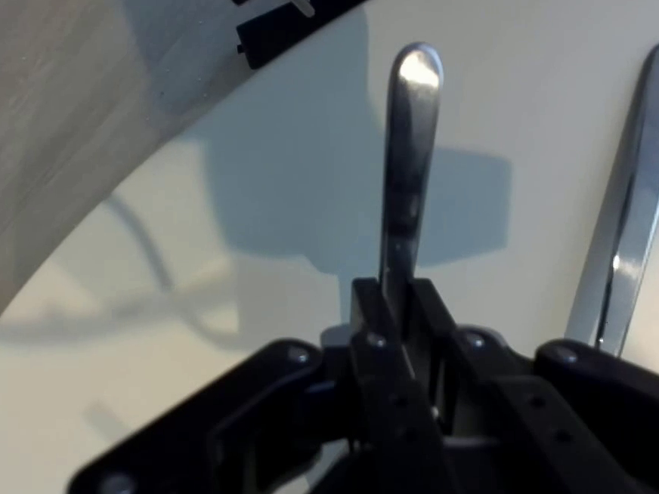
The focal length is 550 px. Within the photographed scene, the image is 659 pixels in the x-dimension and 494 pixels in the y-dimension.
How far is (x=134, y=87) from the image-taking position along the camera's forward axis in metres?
1.008

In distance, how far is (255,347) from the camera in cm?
21.9

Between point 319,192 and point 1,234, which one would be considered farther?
point 1,234

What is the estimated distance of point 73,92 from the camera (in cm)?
102.8

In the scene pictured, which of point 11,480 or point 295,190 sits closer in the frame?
point 295,190

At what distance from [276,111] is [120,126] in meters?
0.931

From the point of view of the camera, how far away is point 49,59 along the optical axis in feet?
3.349

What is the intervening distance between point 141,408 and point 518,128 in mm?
185

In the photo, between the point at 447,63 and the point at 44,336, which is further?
the point at 44,336

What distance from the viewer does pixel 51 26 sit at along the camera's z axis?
39.61 inches

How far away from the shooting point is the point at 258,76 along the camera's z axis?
0.645ft

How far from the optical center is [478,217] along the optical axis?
0.195 m

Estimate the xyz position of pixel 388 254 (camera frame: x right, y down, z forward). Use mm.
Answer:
(17, 2, 165)

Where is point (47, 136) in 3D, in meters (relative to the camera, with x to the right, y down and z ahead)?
(-0.552, -0.218, 1.056)

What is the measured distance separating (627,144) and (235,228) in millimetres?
135

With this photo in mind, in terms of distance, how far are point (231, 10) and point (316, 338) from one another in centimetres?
87.5

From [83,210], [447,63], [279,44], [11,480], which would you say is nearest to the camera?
[447,63]

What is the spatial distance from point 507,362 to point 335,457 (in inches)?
4.67

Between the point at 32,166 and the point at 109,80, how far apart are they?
0.245m

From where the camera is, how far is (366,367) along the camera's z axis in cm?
11.4

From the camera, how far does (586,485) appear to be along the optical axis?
78mm

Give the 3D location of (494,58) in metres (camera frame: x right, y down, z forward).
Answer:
(0.053, -0.060, 0.183)

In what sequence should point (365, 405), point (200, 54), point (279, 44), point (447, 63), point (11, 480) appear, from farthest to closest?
point (200, 54), point (279, 44), point (11, 480), point (447, 63), point (365, 405)
